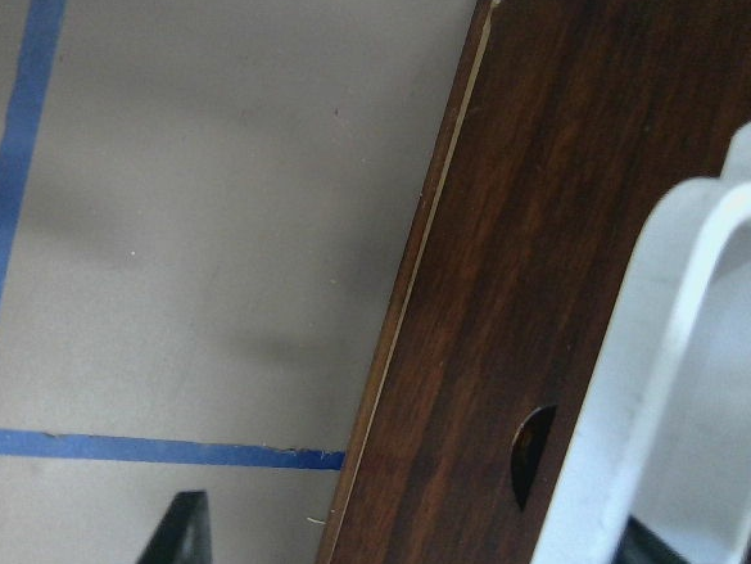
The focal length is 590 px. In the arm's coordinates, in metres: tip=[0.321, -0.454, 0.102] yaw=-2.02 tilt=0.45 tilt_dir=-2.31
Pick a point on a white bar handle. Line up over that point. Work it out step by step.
White bar handle: pixel (650, 396)
Where the gripper would land: (264, 369)
Error right in the image: about 0.017 m
Error up in the image: about 0.050 m (measured parallel to the ground, though from here the point appears below the landing spot)
Image right, in the arm's axes = (cos(yaw), sin(yaw)) = (cos(-2.02), sin(-2.02)) = (-0.434, -0.901)
Image up, in the arm's axes = (-sin(yaw), cos(yaw)) = (0.901, -0.434)
Move = error right * image right + error up * image up = 0.017 * (-0.434, -0.901) + 0.050 * (0.901, -0.434) = (0.038, -0.037) m
New position = tip + move = (0.321, -0.454) + (0.038, -0.037) = (0.359, -0.491) m
Distance to move = sqrt(0.038^2 + (-0.037)^2) = 0.053 m
Lined up before moving (within 0.02 m)? 0.053 >= 0.02, so no
